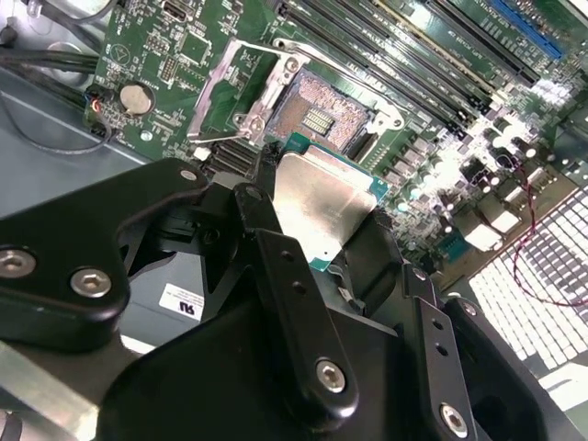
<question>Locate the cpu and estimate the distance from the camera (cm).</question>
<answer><317, 193>, 14.4 cm</answer>
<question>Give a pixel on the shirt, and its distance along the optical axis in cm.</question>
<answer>No shirt in view</answer>
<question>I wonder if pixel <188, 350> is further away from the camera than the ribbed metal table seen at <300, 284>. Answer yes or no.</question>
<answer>Not found</answer>
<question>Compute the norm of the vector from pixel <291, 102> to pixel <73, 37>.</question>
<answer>15.2 cm</answer>
